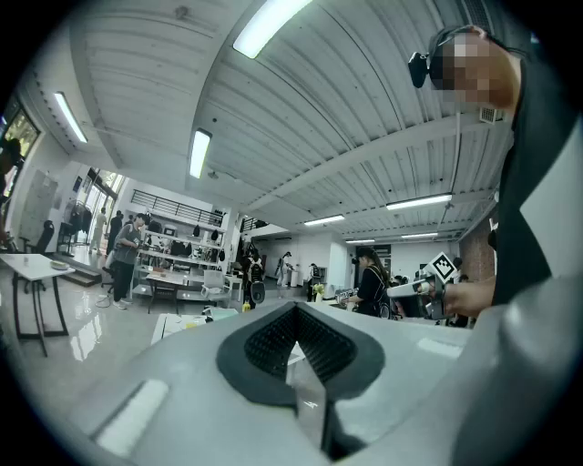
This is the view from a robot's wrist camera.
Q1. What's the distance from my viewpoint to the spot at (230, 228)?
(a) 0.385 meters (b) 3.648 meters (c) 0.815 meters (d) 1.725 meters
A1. (b)

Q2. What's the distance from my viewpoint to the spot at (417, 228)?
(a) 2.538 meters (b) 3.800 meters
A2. (b)

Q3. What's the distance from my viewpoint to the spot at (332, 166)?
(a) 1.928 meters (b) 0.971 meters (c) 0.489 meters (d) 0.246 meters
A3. (a)

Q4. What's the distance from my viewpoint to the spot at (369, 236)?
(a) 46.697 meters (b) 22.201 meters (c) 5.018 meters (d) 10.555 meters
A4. (c)

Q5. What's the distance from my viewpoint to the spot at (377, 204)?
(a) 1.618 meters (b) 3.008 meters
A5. (b)

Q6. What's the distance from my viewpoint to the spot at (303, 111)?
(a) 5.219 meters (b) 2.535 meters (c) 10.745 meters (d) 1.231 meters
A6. (d)

